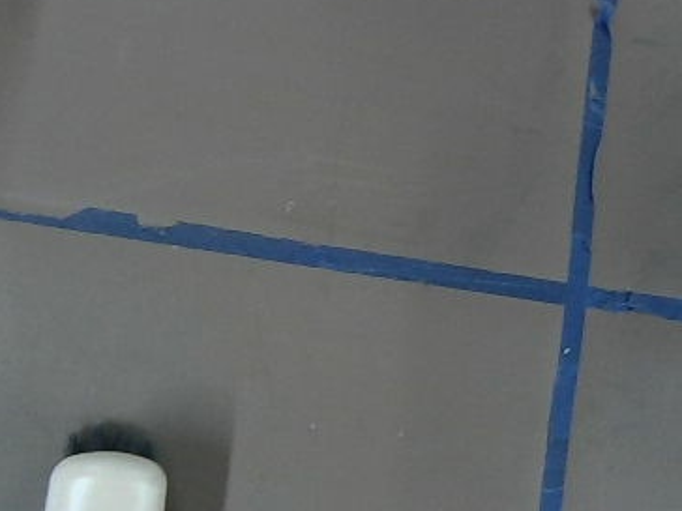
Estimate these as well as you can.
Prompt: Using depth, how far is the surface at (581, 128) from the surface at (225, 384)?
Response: 19.3 cm

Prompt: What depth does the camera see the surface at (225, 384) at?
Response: 35.2 cm

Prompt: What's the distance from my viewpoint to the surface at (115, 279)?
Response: 35.0 cm

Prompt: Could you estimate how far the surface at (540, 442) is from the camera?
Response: 37.1 cm

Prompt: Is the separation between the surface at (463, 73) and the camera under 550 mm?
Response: yes

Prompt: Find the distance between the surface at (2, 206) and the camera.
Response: 34.7 cm

